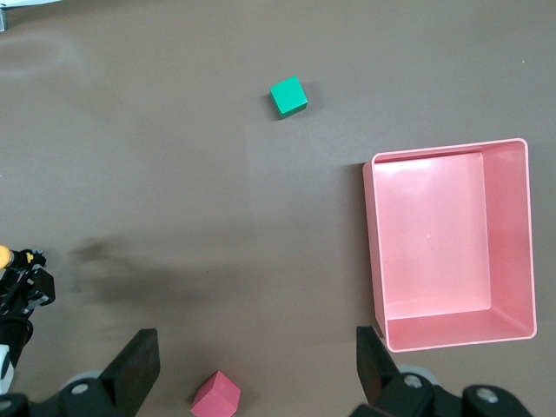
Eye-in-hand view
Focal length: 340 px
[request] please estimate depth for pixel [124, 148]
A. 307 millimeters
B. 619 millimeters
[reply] B.
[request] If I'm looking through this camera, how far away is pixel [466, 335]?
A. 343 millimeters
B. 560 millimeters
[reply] B.
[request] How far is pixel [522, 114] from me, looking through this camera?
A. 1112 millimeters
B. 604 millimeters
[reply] B.
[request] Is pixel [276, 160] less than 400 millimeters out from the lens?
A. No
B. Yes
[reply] A.
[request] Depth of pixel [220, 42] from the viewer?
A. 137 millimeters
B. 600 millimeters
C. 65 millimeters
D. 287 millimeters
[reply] B.
